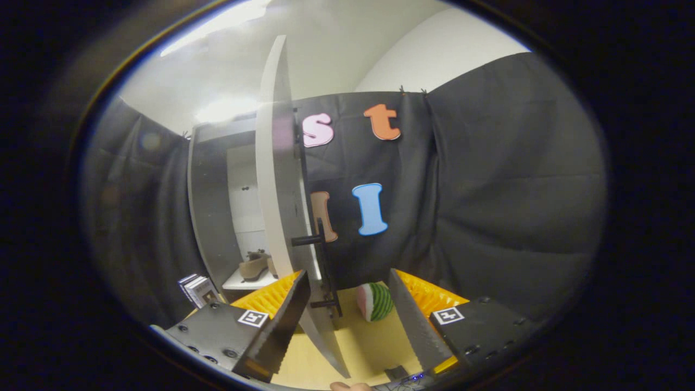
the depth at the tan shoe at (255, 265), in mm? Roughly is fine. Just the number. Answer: 512
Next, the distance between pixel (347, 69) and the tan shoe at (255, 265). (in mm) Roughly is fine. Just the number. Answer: 2315
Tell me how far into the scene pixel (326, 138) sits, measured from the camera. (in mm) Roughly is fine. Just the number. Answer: 891
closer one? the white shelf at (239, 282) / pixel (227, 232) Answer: white shelf at (239, 282)
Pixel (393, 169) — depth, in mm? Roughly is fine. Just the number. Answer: 911
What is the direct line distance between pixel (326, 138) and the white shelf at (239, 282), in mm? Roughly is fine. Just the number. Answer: 860
